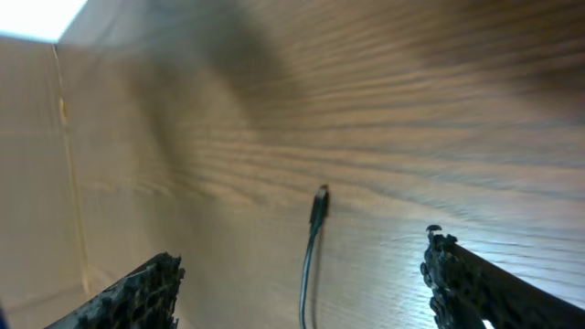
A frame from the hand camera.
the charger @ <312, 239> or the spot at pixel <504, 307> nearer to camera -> the spot at pixel <504, 307>
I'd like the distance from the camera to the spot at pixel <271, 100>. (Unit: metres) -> 0.256 metres
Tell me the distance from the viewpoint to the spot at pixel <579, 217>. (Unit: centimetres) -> 13.6 centimetres
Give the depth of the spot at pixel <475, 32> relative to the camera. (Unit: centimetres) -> 15.4 centimetres
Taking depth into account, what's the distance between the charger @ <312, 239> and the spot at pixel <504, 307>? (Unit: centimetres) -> 18.1 centimetres
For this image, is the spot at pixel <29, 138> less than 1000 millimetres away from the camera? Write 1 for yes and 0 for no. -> 1
